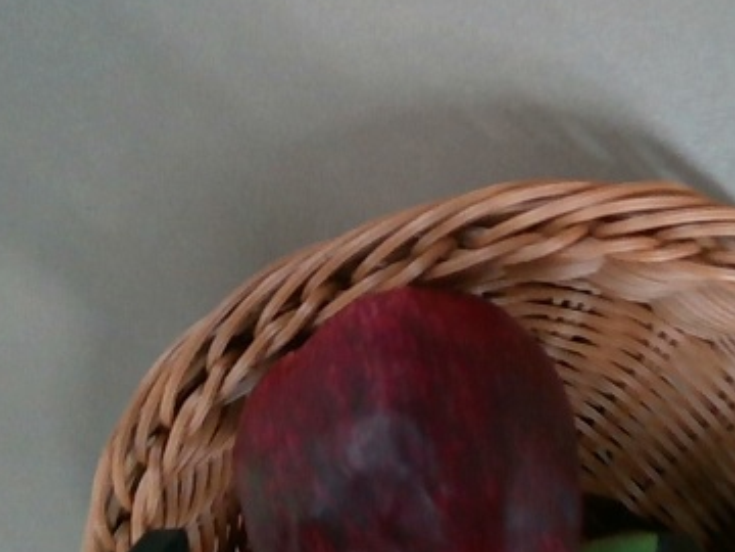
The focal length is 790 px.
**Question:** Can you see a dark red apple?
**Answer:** yep

